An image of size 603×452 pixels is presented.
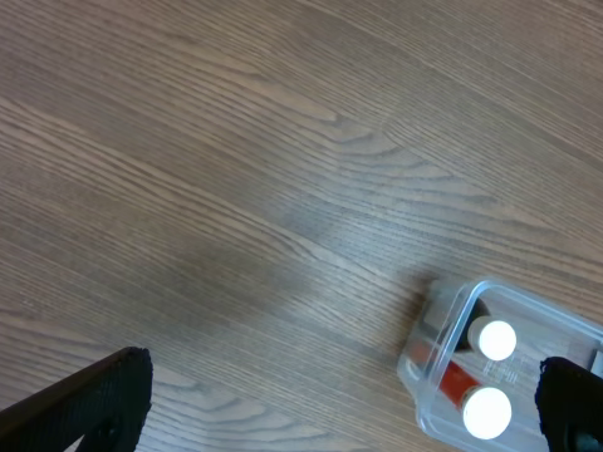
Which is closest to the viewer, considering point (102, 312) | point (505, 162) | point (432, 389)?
point (432, 389)

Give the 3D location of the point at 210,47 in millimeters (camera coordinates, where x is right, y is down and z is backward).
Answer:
(-83, -166, -388)

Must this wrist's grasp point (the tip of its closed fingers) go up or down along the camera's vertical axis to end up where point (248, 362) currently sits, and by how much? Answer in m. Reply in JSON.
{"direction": "down", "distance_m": 0.093}

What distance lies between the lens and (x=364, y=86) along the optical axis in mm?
398

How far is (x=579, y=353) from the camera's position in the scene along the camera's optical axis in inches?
16.20

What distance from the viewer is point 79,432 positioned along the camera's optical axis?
76 mm

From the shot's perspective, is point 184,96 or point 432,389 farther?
point 184,96

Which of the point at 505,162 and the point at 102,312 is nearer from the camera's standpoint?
the point at 102,312

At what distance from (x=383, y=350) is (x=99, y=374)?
0.35 metres

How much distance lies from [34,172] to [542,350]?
0.52 metres

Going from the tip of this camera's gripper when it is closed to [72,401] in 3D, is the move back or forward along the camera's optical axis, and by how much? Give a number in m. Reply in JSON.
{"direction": "back", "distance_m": 0.021}

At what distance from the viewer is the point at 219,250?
386mm

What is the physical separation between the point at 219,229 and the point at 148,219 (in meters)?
0.06

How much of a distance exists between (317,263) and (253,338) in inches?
3.63

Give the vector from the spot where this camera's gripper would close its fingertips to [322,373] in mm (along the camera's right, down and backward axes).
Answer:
(11, 108, -297)

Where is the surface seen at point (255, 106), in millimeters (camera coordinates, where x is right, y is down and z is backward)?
(-42, -113, -390)

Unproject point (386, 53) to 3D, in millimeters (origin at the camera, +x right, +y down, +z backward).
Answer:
(85, -172, -400)

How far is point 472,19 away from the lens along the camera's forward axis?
15.99 inches

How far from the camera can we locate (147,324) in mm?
381

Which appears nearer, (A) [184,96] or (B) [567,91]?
(A) [184,96]

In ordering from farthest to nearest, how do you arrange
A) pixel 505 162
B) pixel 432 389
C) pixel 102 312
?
pixel 505 162
pixel 102 312
pixel 432 389

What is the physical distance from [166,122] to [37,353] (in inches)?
9.07

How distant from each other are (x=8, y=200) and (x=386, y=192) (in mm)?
335

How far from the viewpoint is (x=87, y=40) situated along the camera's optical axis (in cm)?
38.1

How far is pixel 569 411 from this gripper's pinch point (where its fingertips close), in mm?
49

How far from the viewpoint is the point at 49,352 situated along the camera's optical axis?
1.234 ft

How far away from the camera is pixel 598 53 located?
41.6 centimetres
